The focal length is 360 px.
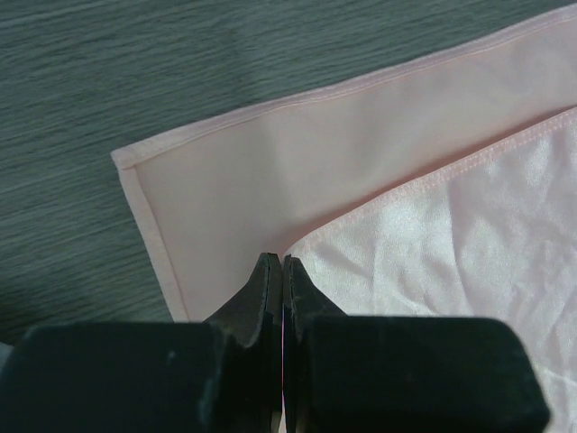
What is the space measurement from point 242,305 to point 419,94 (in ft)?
0.49

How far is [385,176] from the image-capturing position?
0.18 metres

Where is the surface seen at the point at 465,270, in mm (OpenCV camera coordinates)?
(96, 28, 192)

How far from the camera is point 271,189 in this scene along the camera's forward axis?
177 millimetres

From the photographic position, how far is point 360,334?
0.108ft

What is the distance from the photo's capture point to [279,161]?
0.577 ft

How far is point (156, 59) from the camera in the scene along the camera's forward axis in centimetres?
16.7

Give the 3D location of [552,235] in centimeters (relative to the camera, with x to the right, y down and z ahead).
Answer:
(14.7, 1.0, 19.6)

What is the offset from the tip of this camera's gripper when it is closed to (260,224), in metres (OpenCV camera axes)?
(-0.011, -0.015, 0.028)

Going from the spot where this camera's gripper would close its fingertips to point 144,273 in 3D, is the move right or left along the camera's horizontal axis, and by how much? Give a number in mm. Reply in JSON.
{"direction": "left", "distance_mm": 68}

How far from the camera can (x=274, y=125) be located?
17.4 cm

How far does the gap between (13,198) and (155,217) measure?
6.5 cm

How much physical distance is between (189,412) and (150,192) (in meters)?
0.15

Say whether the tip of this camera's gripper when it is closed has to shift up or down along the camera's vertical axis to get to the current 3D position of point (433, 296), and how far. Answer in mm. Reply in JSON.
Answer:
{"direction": "down", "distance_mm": 24}

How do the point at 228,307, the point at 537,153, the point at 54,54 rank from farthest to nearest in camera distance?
the point at 537,153
the point at 54,54
the point at 228,307

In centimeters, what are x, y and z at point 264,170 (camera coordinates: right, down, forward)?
(-1.2, -2.4, 17.5)

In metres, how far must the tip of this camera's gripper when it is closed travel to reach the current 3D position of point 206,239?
0.05

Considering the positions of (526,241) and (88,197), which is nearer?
(88,197)

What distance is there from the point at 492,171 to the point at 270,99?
12.4cm

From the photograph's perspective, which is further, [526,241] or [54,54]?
[526,241]

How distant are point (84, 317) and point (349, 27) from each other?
0.19 meters

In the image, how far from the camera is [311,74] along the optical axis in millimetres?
175

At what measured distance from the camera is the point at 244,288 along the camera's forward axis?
0.337 feet

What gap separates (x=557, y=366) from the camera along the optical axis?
205 millimetres

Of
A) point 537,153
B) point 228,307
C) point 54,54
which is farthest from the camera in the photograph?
point 537,153

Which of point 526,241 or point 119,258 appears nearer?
point 119,258

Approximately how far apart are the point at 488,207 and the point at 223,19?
0.17m
